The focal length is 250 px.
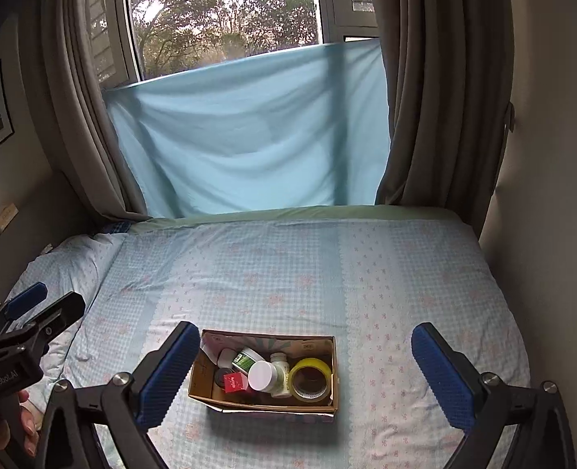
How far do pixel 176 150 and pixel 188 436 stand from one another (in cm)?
113.9

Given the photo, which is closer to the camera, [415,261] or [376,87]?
[415,261]

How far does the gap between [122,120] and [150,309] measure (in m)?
0.932

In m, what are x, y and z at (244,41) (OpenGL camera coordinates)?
(-0.188, 0.779, -0.781)

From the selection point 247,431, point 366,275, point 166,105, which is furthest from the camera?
point 166,105

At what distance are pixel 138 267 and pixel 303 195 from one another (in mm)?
806

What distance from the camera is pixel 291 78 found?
84.3cm

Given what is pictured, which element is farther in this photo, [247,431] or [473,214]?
[473,214]

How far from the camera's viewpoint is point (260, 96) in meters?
0.897

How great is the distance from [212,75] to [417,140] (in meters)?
0.828

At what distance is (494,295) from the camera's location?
1.847ft

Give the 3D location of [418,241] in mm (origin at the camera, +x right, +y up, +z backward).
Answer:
(436, -19, -764)

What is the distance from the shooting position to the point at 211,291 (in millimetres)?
748

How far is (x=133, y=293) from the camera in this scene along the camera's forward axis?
0.782 meters

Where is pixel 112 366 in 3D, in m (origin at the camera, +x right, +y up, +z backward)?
(-0.568, -0.397, -0.562)

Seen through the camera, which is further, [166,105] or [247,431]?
[166,105]

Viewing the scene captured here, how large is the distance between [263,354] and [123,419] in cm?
57.2

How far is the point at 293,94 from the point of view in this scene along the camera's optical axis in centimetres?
88.3

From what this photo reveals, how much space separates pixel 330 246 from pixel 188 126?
2.665 ft

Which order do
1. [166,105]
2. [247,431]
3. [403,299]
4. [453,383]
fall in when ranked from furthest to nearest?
[166,105] > [403,299] > [247,431] > [453,383]

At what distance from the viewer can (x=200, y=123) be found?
986 millimetres

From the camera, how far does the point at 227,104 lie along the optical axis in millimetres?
925

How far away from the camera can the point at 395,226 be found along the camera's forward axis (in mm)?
832
